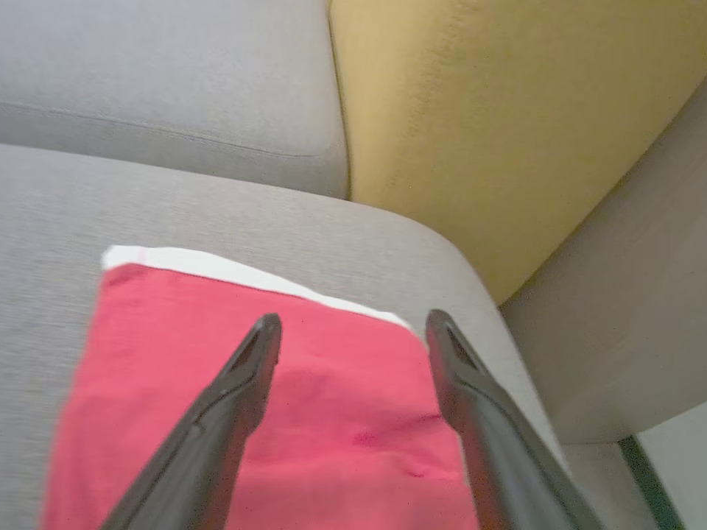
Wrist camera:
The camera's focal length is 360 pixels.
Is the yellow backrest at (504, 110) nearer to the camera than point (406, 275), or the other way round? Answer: Should be point (406, 275).
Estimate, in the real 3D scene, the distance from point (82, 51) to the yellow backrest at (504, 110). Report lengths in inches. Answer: It's about 19 in.
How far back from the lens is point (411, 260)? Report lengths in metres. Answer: Point (411, 260) sits about 0.33 m away.
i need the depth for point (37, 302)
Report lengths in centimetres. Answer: The camera is 18 cm from point (37, 302).
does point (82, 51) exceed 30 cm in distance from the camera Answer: yes
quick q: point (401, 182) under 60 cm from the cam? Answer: yes
